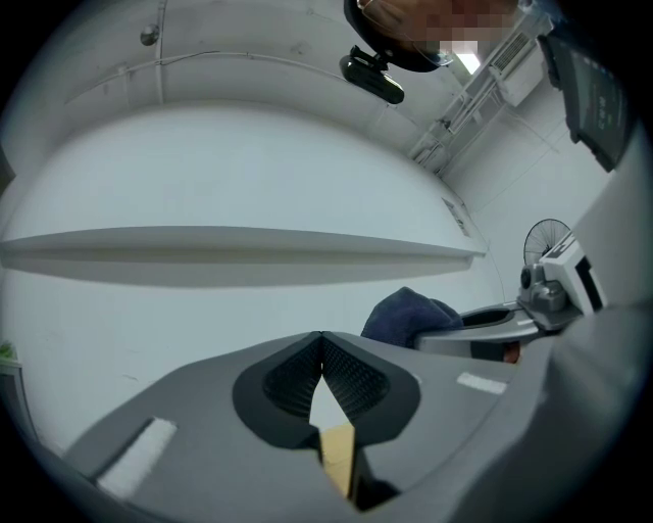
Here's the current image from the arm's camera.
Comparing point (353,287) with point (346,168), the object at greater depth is point (346,168).
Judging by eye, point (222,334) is 45 centimeters from the camera.
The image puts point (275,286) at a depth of 59 centimeters.
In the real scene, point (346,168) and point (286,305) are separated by 89 centimeters, point to point.
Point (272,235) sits 54 centimeters from the camera.
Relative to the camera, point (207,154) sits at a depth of 55 centimeters.
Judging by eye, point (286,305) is 58 centimeters from the camera.
